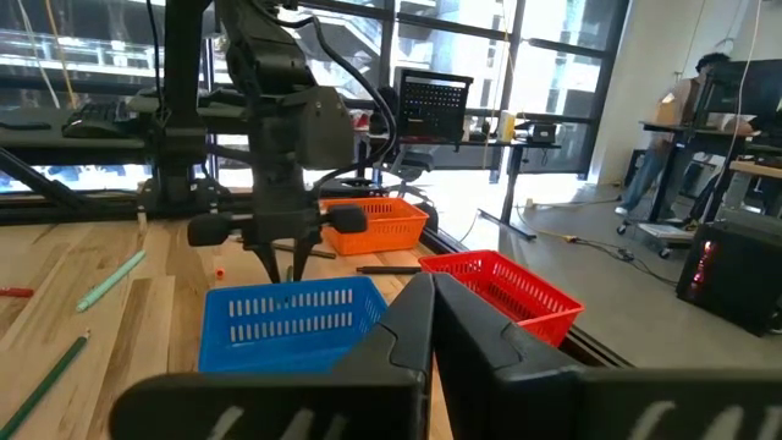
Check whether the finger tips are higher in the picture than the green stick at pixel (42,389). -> Yes.
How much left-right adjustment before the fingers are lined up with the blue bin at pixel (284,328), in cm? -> Maybe 11.9 cm to the left.
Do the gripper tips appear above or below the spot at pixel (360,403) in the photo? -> In the photo, the gripper tips are above the spot at pixel (360,403).
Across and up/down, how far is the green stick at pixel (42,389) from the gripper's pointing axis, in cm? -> Move the gripper 27.8 cm to the left and 16.5 cm down.
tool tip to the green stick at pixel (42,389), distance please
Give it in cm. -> Estimated at 35.0 cm.
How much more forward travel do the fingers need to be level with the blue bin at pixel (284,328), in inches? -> 8.6 in ahead.
